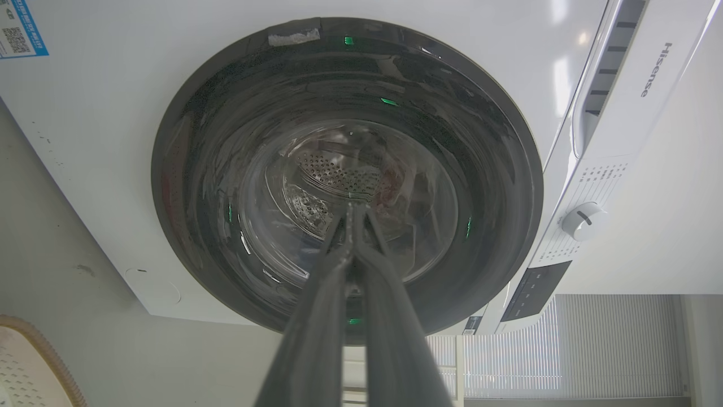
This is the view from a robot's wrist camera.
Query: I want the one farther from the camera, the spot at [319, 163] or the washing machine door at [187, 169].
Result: The spot at [319, 163].
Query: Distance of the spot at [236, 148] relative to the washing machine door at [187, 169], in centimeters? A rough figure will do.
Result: Roughly 7 centimeters.
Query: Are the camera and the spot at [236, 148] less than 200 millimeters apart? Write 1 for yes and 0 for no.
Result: 0
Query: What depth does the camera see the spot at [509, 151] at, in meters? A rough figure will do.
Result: Roughly 0.30 meters.
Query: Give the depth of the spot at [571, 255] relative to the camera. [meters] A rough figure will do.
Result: Roughly 0.45 meters.
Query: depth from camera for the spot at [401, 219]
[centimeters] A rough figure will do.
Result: Roughly 44 centimeters.
